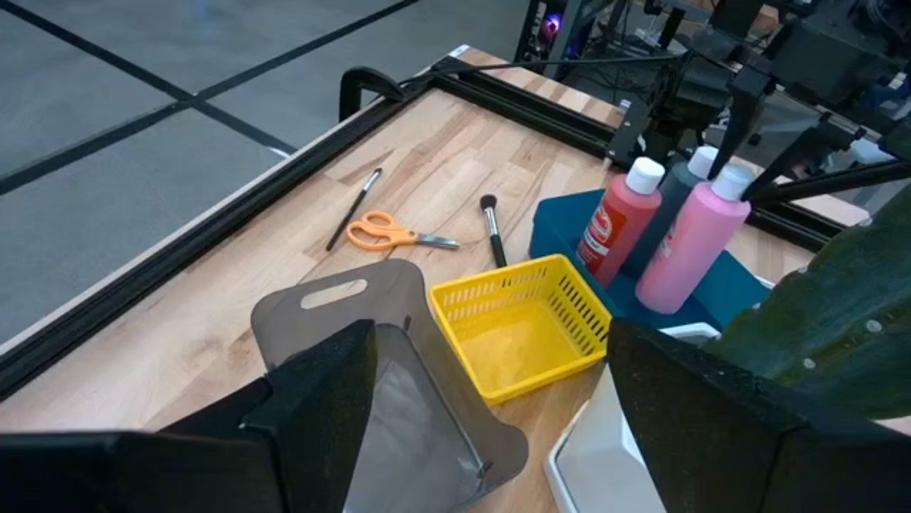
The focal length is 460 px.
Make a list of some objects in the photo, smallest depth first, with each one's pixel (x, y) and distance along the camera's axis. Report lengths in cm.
white plastic container: [597, 465]; 29.5 cm
pink paint bottle: [708, 220]; 39.7 cm
pink paint bottle: [628, 203]; 41.7 cm
yellow plastic basket: [521, 328]; 46.8 cm
teal plastic bin: [728, 288]; 50.9 cm
orange scissors: [382, 224]; 53.3 cm

